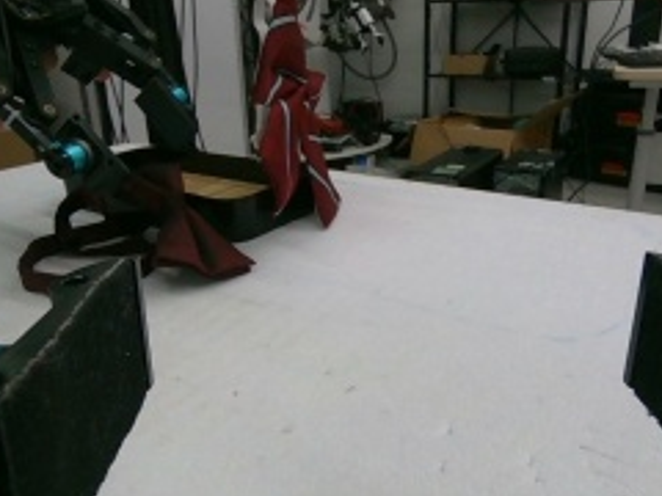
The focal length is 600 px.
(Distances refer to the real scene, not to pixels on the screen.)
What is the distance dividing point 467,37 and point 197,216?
323.5 cm

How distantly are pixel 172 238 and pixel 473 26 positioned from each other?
10.667 ft

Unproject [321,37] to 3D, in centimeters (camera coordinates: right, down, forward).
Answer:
(-5.1, -108.1, 310.3)

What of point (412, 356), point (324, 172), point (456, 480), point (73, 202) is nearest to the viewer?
point (456, 480)

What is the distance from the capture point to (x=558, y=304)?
0.963ft

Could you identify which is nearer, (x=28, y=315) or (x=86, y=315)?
(x=86, y=315)

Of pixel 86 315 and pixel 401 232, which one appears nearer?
pixel 86 315

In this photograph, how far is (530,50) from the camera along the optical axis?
2.831 metres

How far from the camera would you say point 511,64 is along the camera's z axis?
2876mm

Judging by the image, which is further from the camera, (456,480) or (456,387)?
(456,387)

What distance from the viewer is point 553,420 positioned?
210 mm

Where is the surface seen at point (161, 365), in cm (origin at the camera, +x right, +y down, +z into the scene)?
(-7.3, 5.0, 25.4)

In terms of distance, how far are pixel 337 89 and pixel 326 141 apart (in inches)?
26.67

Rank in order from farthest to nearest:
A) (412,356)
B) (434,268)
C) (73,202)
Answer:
1. (73,202)
2. (434,268)
3. (412,356)

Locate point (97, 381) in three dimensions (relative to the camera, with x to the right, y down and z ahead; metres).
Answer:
(-0.031, 0.018, 0.079)

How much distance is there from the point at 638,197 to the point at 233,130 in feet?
5.636

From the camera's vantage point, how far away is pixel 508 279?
0.323m

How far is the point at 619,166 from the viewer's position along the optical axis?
2.676 metres

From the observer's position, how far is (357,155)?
2997mm

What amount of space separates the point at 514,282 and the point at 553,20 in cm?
305.7

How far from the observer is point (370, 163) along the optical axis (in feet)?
10.179

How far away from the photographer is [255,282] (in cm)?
33.0

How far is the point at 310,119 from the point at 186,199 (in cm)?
9.8
